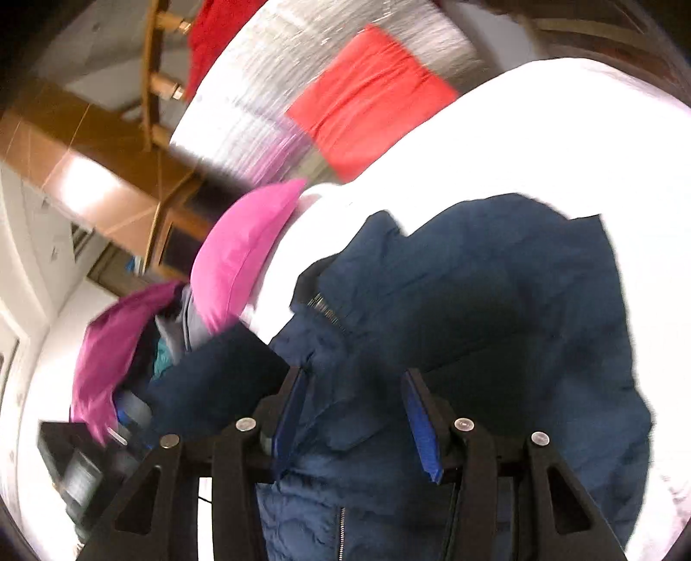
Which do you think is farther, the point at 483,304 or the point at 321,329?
the point at 321,329

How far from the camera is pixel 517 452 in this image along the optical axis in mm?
62

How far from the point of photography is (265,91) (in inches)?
24.18

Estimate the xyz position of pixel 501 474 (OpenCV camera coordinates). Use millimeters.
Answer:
(48, 54, 61)

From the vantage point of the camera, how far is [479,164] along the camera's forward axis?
0.272m

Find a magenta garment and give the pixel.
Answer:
(112, 340)

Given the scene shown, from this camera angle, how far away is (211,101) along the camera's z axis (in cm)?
60.0

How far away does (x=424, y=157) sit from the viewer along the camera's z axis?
38.0cm

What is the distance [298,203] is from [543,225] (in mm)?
561

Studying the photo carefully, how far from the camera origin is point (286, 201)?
510 millimetres

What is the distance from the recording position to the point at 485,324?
0.535ft

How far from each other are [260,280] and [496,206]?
1.811ft

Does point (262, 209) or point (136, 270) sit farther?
point (136, 270)

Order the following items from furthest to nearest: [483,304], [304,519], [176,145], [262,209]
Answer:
[176,145] → [262,209] → [304,519] → [483,304]

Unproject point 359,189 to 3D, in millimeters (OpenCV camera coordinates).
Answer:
(18, -242, 523)

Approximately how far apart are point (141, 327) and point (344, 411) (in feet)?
2.739

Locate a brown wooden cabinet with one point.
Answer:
[82,159]

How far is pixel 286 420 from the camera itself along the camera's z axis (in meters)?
0.081

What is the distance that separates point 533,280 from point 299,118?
2.672ft
